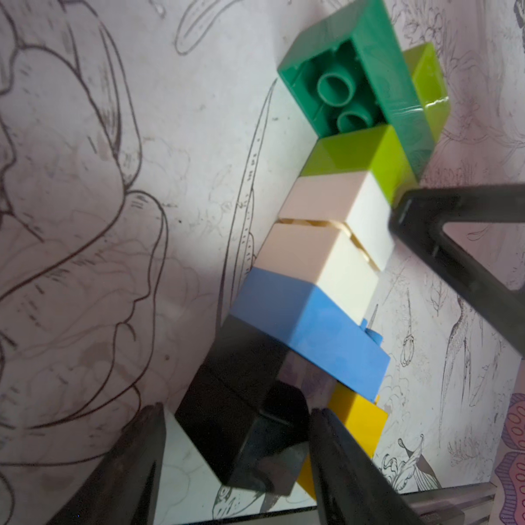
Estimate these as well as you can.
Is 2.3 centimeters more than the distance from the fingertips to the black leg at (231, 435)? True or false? True
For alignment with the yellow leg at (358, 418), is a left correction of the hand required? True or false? False
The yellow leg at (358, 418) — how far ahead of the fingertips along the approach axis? Approx. 9 millimeters
